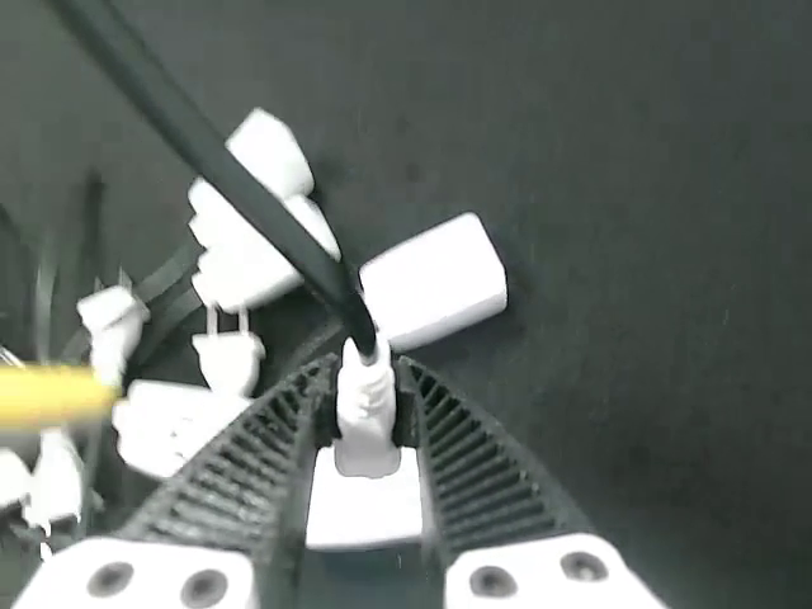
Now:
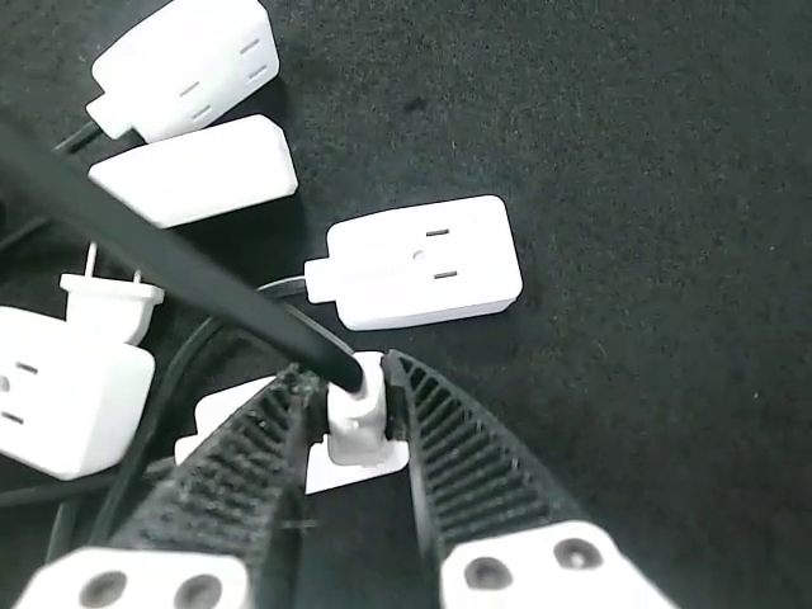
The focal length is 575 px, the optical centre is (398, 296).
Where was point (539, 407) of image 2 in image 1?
[547, 367]
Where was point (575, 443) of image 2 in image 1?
[580, 388]
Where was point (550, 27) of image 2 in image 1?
[502, 91]
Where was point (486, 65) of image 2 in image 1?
[459, 131]
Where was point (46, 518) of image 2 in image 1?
hidden
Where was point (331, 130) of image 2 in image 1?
[356, 206]
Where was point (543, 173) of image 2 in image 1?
[517, 195]
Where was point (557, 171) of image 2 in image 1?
[528, 192]
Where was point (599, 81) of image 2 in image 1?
[548, 119]
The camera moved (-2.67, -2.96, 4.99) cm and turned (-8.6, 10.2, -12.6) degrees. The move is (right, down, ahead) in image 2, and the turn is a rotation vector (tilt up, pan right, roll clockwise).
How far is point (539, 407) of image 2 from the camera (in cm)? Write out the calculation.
Same point in image 1: (547, 367)
Lens distortion: small
With the camera's turn undone = (547, 367) rotated by (8.6, -10.2, 12.6) degrees = (432, 299)
Parallax in y = 299 - 407 = -108 px
Pixels from centre = 299 - 296 = 3 px
Depth = (focal length * move down - pixels from centre * move ahead) / parallax = (575 * (-2.96) - 3 * 4.99) / (-108) = (-1702 - 14.97) / (-108) = -1716.97 / (-108) = 15.9 cm
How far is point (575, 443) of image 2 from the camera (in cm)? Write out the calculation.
Same point in image 1: (580, 388)
Lens distortion: small
With the camera's turn undone = (580, 388) rotated by (8.6, -10.2, 12.6) degrees = (457, 324)
Parallax in y = 324 - 443 = -119 px
Pixels from centre = 324 - 296 = 28 px
Depth = (focal length * move down - pixels from centre * move ahead) / parallax = (575 * (-2.96) - 28 * 4.99) / (-119) = (-1702 - 139.72) / (-119) = -1841.72 / (-119) = 15.5 cm
